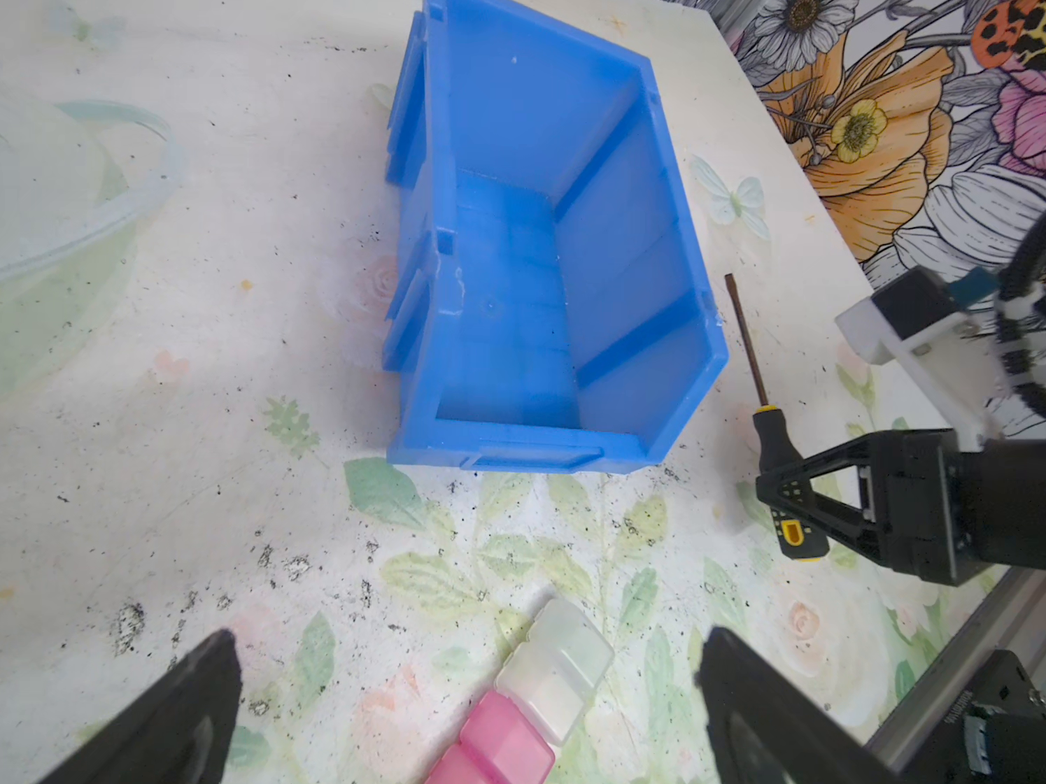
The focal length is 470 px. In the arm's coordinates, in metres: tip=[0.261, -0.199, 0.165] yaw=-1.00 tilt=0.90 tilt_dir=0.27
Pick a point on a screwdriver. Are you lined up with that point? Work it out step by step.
Screwdriver: at (767, 423)
Going straight down, the gripper lands at: (366, 624)
Gap right in the image ~ 0.257 m
Gap up in the image ~ 0.115 m
Image right, in the arm's axes = (cos(yaw), sin(yaw)) = (cos(-1.00), sin(-1.00)) = (0.540, -0.841)
Image up, in the arm's axes = (-sin(yaw), cos(yaw)) = (0.841, 0.540)
Move = gap right * image right + gap up * image up = 0.257 * (0.540, -0.841) + 0.115 * (0.841, 0.540) = (0.235, -0.154) m
Target = tip + move = (0.261, -0.199) + (0.235, -0.154) = (0.496, -0.353) m
Distance to move = sqrt(0.235**2 + (-0.154)**2) = 0.281 m
Lined up (within 0.02 m)? 0.281 >= 0.02, so no
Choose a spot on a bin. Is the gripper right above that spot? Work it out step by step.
Bin: at (618, 227)
Going straight down, the gripper lands at: (366, 624)
Gap right in the image ~ 0.130 m
Gap up in the image ~ 0.216 m
Image right, in the arm's axes = (cos(yaw), sin(yaw)) = (cos(-1.00), sin(-1.00)) = (0.540, -0.841)
Image up, in the arm's axes = (-sin(yaw), cos(yaw)) = (0.841, 0.540)
Move = gap right * image right + gap up * image up = 0.130 * (0.540, -0.841) + 0.216 * (0.841, 0.540) = (0.252, 0.007) m
Target = tip + move = (0.261, -0.199) + (0.252, 0.007) = (0.513, -0.192) m
Distance to move = sqrt(0.252**2 + 0.007**2) = 0.252 m
Lined up (within 0.02 m)? 0.252 >= 0.02, so no
